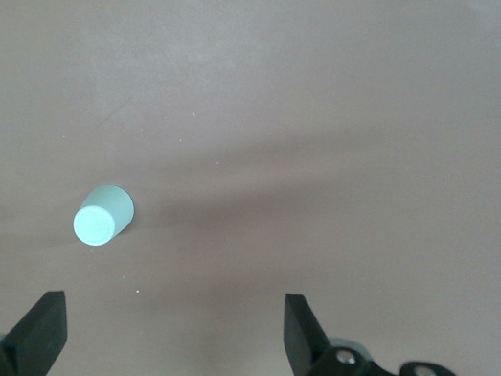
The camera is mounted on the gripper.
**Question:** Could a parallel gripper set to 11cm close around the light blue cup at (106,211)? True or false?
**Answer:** true

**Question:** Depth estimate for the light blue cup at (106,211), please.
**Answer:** around 49.3cm

